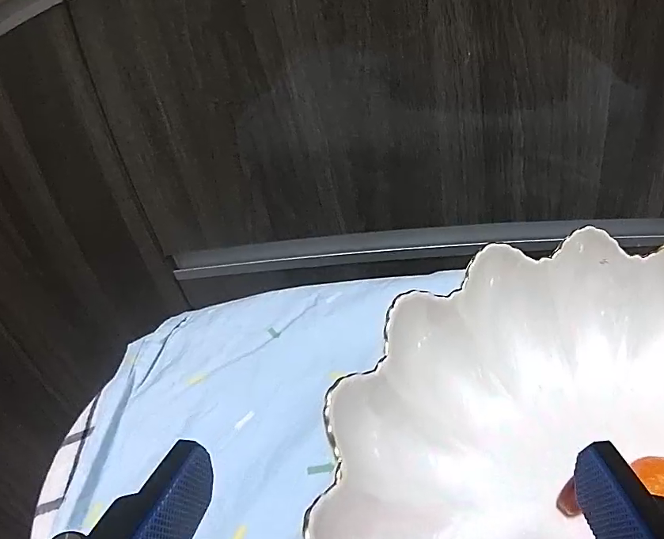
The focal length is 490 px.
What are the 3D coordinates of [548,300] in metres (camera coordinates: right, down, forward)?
(0.124, 0.016, 0.260)

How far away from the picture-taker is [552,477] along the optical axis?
0.217 meters

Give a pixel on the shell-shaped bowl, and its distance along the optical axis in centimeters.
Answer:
(597, 375), 25.0 centimeters

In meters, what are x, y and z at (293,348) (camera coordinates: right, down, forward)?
(-0.027, 0.053, 0.328)

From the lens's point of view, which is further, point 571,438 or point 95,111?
point 95,111

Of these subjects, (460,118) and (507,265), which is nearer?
(507,265)

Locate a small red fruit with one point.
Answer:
(566, 495)

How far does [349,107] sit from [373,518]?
33.5 centimetres

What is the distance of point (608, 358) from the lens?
25.0cm

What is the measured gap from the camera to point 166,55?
392 millimetres

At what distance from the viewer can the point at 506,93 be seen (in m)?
0.383

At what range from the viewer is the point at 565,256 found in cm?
26.1

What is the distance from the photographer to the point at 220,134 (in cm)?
44.2

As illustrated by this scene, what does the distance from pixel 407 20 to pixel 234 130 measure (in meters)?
0.185

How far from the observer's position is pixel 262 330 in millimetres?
347

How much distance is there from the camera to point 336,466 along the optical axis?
0.193 m

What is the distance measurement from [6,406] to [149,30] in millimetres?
634

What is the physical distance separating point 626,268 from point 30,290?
712mm

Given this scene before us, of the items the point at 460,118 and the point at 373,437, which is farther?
the point at 460,118
